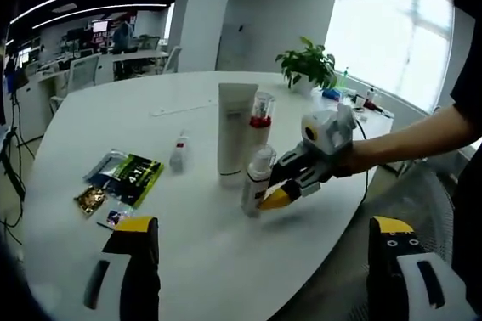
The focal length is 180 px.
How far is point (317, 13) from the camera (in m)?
2.12
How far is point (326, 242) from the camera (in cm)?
24.7
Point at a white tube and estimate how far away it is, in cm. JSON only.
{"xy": [237, 97], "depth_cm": 24.3}
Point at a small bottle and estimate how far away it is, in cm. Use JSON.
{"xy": [259, 169], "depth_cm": 23.9}
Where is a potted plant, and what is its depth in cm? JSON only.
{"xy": [307, 69], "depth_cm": 96.8}
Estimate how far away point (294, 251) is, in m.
0.23
